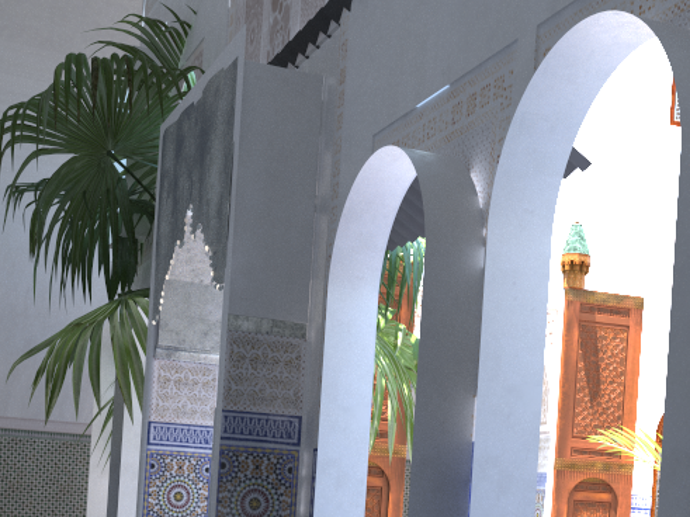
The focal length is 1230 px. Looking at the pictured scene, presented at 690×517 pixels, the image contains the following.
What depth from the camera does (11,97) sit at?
998cm

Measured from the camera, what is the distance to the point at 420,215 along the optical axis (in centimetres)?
494

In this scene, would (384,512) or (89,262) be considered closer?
(89,262)

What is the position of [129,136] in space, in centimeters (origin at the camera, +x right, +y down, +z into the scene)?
(-98, -53, 594)

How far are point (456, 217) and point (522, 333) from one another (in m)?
0.44

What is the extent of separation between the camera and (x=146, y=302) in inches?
228

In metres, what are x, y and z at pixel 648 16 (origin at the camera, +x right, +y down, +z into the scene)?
(0.56, -0.44, 2.35)

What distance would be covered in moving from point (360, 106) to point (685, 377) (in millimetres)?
2058

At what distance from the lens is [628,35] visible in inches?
91.4

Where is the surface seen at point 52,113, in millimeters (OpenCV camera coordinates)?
(-1266, -608, 5688)

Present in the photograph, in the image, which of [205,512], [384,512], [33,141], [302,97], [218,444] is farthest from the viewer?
[384,512]

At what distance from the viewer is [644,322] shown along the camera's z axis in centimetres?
844

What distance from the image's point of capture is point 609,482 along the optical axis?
8.03 metres

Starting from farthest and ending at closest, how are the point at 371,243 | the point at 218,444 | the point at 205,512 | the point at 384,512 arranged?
the point at 384,512 > the point at 205,512 > the point at 218,444 > the point at 371,243

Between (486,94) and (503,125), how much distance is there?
137 millimetres

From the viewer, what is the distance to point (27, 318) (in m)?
9.74

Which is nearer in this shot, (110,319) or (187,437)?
(187,437)

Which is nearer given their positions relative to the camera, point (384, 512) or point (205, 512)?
point (205, 512)

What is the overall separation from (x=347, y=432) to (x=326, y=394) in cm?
12

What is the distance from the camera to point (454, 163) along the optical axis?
3024mm

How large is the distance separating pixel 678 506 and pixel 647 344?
22.3ft

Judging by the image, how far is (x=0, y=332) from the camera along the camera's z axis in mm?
9650

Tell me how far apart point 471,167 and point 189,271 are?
7.20 ft
